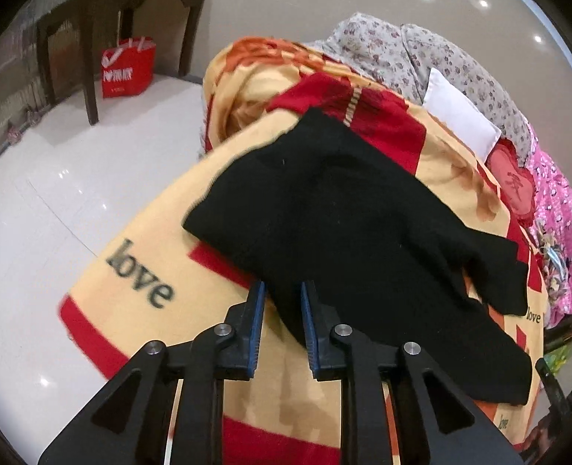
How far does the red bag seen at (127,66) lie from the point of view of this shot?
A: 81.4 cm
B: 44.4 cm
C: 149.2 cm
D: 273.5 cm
A
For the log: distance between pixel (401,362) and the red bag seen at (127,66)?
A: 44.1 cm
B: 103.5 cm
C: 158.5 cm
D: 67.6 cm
C
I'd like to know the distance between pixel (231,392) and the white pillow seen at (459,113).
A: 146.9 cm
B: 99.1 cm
B
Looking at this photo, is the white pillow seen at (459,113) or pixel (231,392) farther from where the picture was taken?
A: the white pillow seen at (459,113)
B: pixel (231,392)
A
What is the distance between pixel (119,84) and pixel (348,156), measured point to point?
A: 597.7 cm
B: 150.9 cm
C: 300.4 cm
B
